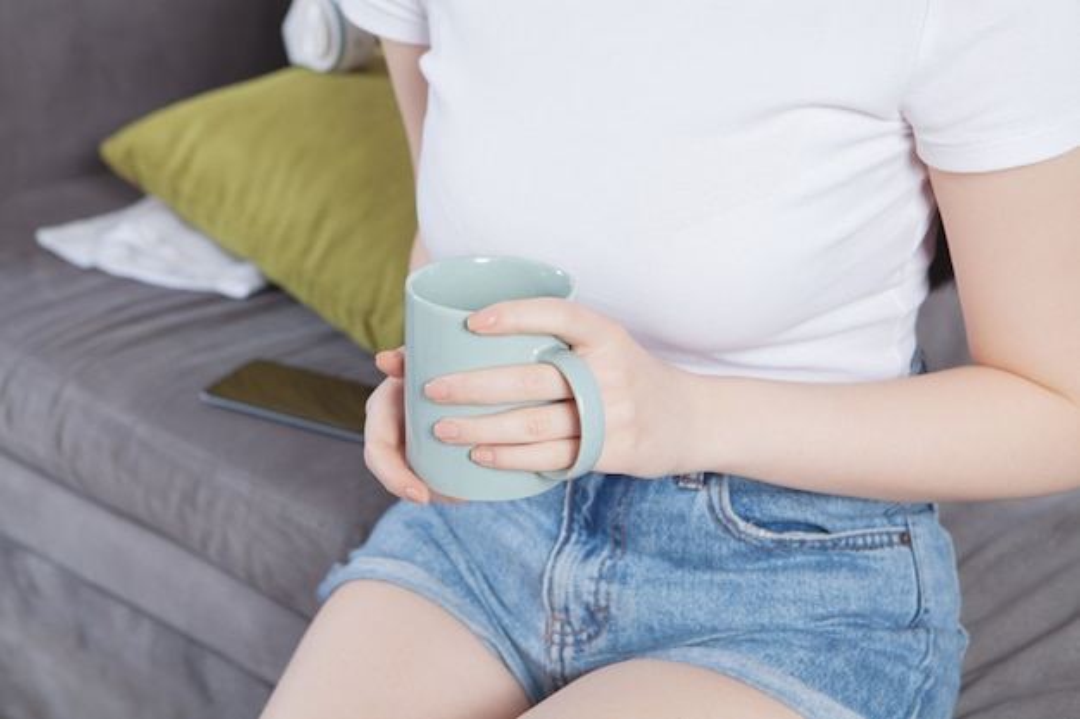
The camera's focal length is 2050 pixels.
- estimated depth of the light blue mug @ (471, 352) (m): 1.0
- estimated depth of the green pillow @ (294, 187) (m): 1.8
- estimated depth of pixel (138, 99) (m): 2.1
